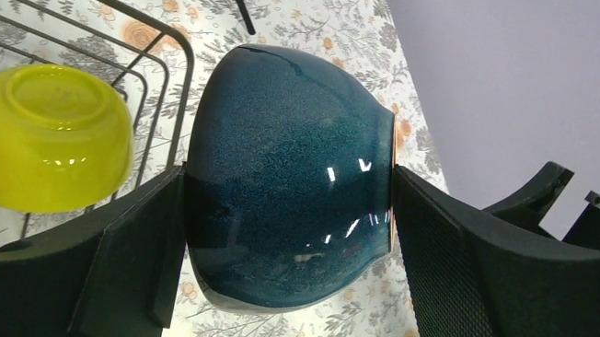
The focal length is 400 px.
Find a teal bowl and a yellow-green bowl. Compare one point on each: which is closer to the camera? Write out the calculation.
Teal bowl: pixel (290, 161), depth ≈ 13.1 cm
Yellow-green bowl: pixel (38, 147), depth ≈ 23.1 cm
Compare the depths: 13.1 < 23.1
Closer: teal bowl
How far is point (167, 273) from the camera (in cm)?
11.6
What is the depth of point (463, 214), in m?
0.093
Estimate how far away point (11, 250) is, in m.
0.068
